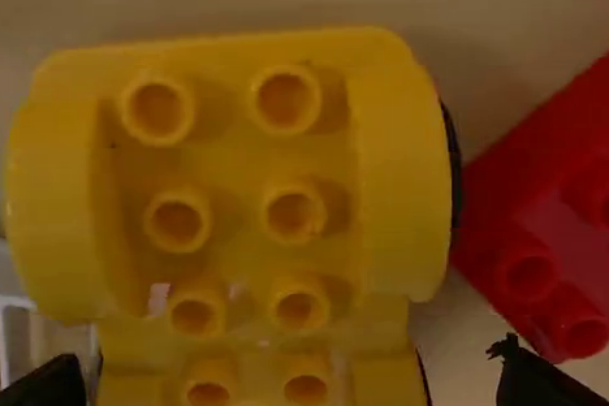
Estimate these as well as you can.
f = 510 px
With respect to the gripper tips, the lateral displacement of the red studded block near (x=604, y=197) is 45 millimetres to the right.
